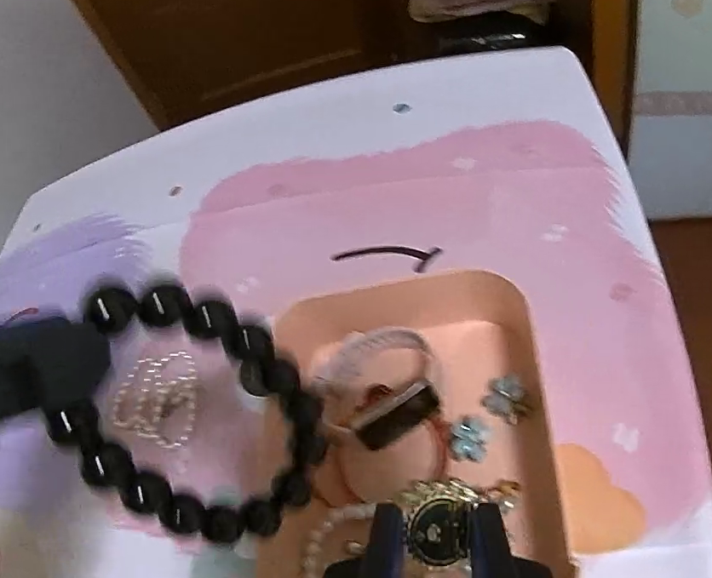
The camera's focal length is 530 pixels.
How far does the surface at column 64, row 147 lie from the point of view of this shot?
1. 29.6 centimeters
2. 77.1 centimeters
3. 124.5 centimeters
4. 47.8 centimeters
3
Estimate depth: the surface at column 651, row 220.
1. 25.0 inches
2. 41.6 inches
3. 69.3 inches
2
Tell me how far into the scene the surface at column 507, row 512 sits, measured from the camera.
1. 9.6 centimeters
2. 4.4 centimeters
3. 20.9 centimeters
3
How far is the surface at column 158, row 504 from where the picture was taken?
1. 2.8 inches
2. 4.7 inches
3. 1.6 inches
2
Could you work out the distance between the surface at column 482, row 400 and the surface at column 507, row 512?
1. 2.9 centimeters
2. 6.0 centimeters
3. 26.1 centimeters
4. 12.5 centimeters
2
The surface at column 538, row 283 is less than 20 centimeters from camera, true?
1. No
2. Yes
1
